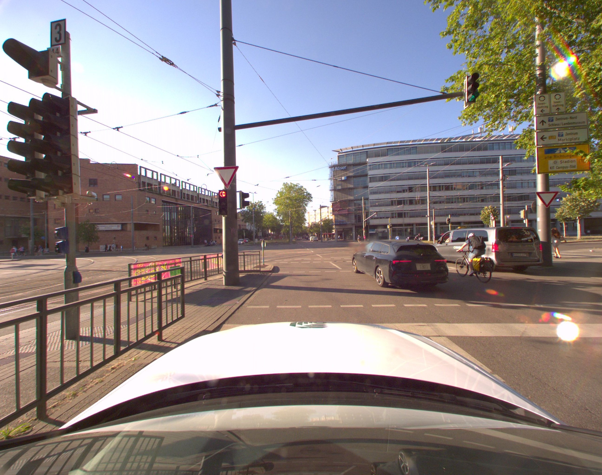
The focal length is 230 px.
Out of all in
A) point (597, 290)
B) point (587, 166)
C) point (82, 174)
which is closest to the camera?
point (82, 174)

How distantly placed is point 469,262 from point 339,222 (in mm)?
56655

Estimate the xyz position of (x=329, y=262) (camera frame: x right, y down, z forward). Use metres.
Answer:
(1.48, 1.57, 13.53)

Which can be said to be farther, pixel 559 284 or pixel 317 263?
pixel 317 263

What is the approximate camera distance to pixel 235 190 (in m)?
7.61

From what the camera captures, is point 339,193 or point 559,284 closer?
point 559,284

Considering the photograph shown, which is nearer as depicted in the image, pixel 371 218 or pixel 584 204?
pixel 584 204

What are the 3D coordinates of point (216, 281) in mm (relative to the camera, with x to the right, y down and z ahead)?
(-3173, 1613, 8037)

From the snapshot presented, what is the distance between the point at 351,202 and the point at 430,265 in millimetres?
58587

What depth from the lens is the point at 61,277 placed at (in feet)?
36.5

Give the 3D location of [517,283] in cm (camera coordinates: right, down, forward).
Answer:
(668, 147, 709)

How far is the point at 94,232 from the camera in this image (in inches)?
1861

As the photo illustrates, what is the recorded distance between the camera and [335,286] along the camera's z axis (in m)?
7.15

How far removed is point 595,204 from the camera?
25.5 metres

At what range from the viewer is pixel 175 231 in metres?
64.1

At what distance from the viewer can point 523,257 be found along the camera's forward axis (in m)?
8.59

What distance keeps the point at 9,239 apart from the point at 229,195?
79.9 metres

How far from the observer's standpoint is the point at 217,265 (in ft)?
30.5

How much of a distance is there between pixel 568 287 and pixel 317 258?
11.9 m

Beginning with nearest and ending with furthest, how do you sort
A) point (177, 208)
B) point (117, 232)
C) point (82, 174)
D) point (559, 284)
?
point (82, 174), point (559, 284), point (117, 232), point (177, 208)

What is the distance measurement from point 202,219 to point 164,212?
1305cm

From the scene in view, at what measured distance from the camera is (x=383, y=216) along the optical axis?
59389 millimetres

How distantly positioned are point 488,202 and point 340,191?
37.3 metres
